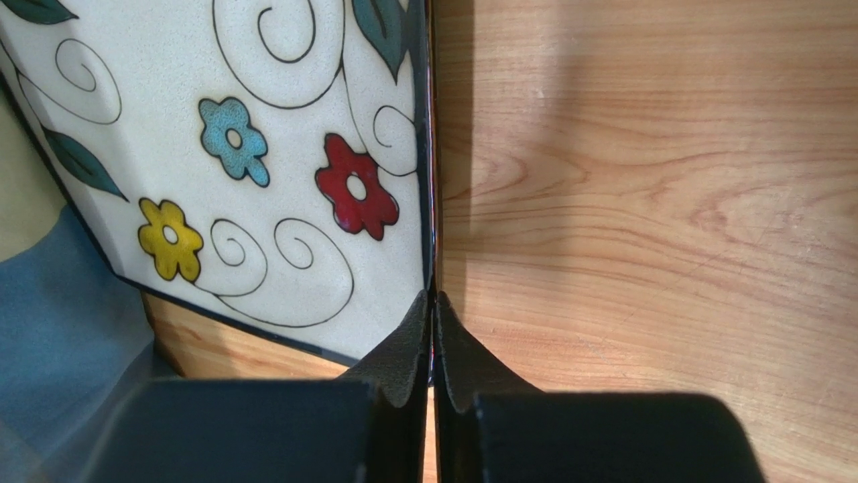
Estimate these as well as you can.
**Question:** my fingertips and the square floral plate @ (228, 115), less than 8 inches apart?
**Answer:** yes

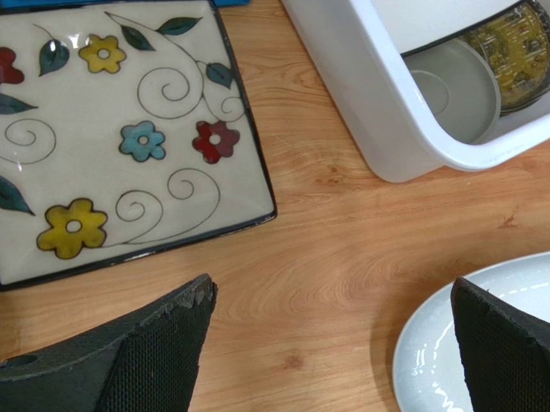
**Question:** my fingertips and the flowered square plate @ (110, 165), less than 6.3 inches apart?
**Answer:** no

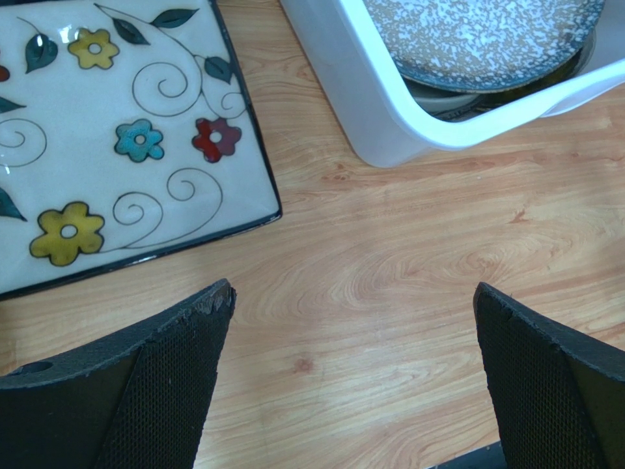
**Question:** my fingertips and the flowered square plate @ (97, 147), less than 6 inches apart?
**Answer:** no

